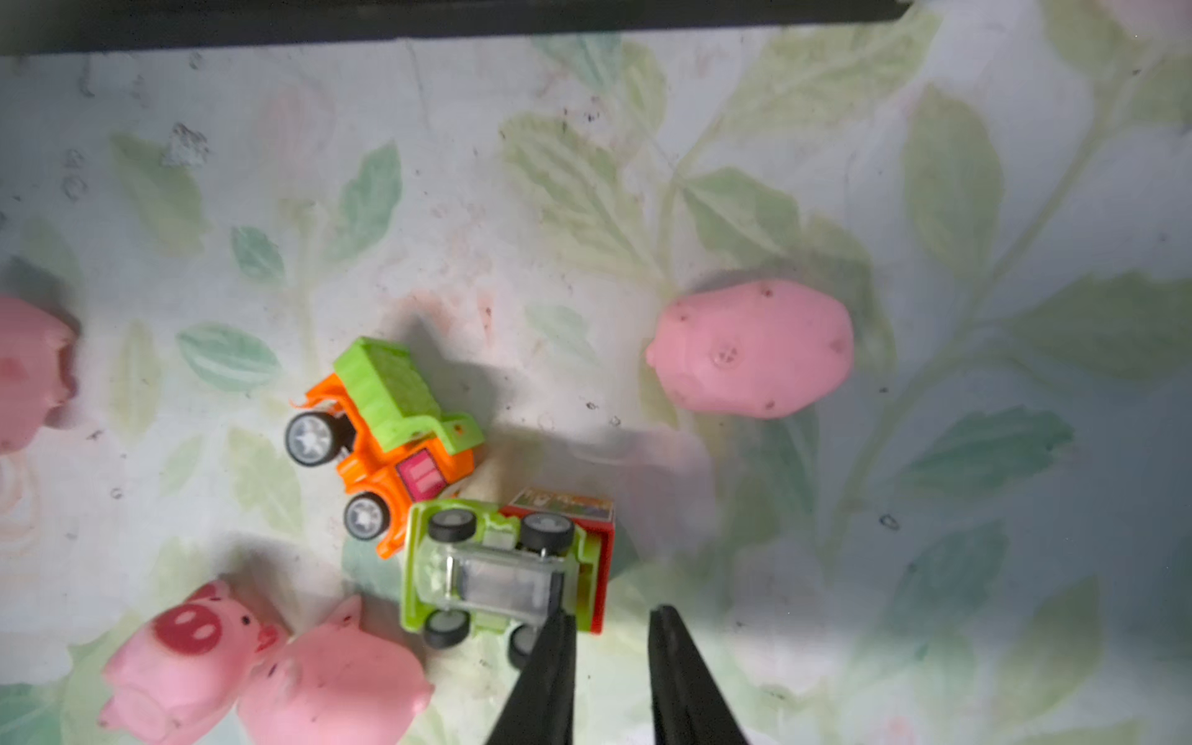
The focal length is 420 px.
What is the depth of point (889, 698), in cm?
12.4
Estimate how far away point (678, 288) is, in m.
0.122
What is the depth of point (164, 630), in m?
0.113
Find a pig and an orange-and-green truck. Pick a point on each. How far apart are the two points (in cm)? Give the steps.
Pig: at (176, 673), depth ≈ 11.2 cm
Orange-and-green truck: at (370, 420), depth ≈ 10.6 cm
Difference across the image ≈ 8.4 cm
Depth difference = 11.2 - 10.6 = 0.6 cm
Distance = √(difference across the image² + depth difference²) = √(8.4² + 0.6²) = 8.4 cm
